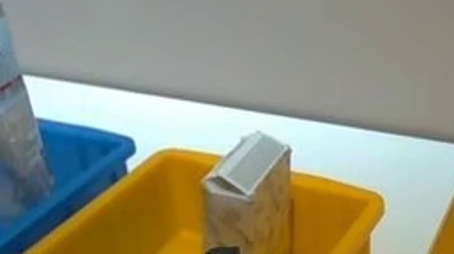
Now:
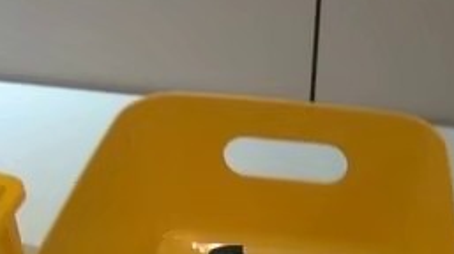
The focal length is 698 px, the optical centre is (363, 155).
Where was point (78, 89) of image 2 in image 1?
[402, 136]
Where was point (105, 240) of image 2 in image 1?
out of view
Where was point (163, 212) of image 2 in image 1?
out of view
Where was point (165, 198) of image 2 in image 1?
out of view
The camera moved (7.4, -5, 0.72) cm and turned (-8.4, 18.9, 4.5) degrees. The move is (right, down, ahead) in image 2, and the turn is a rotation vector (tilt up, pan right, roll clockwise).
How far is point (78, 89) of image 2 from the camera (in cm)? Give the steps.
Same point in image 1: (402, 136)
Lens distortion: small
Without the rotation = (402, 136) rotated by (8.4, -18.9, -4.5) degrees = (159, 35)
Shift in x = 159 - 78 = 81 px
Pixels from centre = 159 - 363 = -204 px
Depth = (focal length × move right - pixels from centre × move ahead) / shift = (698 × 7.4 - (-204) × 0.72) / 81 = (5165.2 - (-146.88)) / 81 = 5312.08 / 81 = 65.6 cm
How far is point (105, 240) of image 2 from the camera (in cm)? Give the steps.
Same point in image 1: out of view, so can't triangulate
Depth ≈ 39.6 cm
